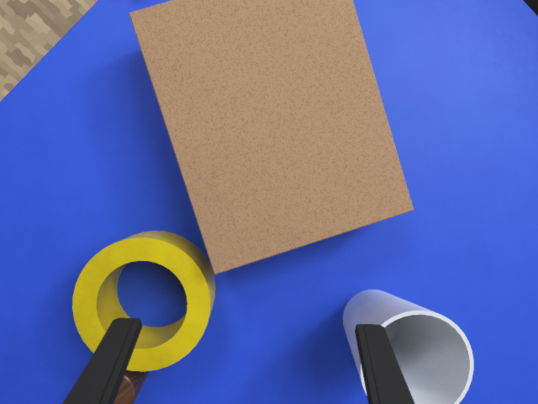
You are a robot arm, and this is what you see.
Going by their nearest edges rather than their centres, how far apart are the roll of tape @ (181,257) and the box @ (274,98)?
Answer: About 11 mm
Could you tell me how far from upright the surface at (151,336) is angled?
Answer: About 0°
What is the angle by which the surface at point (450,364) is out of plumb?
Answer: About 8°
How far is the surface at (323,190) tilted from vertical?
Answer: About 90°
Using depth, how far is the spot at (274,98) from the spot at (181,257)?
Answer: About 153 mm
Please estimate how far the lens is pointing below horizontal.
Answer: About 86°
